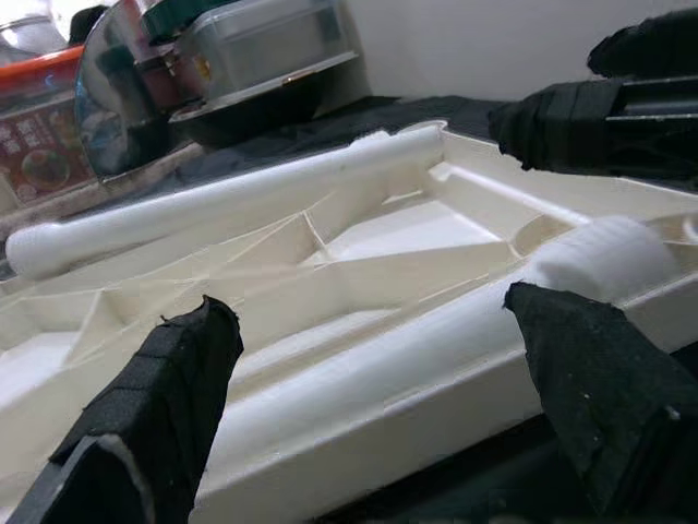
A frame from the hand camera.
range to the surface at (x=120, y=102)	103 centimeters.
the surface at (x=371, y=217) distance from viewpoint	39 centimeters.
camera proximity the surface at (x=284, y=55) vs the surface at (x=386, y=414)	The surface at (x=386, y=414).
depth of the surface at (x=27, y=71)	95 centimeters.
distance camera to the surface at (x=195, y=103)	105 centimeters.
the surface at (x=591, y=320) camera range	8 centimeters.
